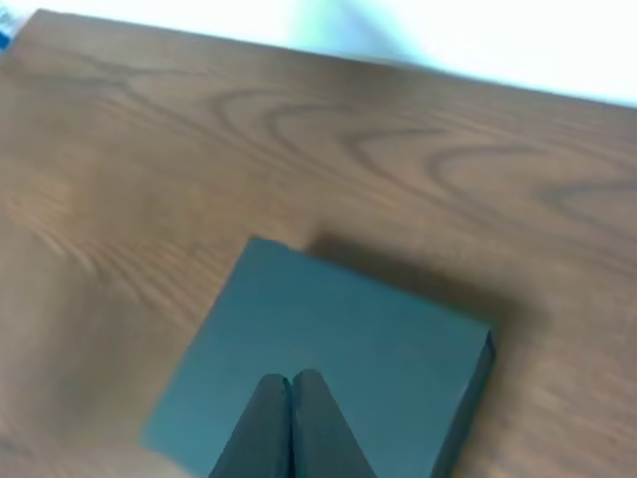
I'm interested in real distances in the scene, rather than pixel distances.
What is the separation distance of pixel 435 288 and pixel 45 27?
0.817 meters

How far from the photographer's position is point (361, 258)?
50.4 centimetres

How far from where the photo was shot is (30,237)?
26.01 inches

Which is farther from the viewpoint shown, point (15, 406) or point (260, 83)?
point (260, 83)

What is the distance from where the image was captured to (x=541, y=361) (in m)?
0.420

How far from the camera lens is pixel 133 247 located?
599mm

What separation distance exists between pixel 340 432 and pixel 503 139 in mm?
484

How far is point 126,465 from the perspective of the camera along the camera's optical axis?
487 mm

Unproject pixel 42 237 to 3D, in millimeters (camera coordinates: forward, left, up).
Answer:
(654, 348, 2)

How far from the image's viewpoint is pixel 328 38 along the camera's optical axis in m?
0.616

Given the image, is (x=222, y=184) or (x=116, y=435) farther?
(x=222, y=184)

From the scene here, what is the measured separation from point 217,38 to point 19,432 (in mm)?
533

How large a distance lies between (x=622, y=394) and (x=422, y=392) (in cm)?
15.2

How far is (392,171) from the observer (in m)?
0.534

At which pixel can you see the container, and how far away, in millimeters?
(338,356), 382 millimeters

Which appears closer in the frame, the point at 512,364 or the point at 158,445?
the point at 158,445

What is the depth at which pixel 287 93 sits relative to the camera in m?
0.626

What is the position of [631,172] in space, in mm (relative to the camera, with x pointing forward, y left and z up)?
(461, -260, 56)
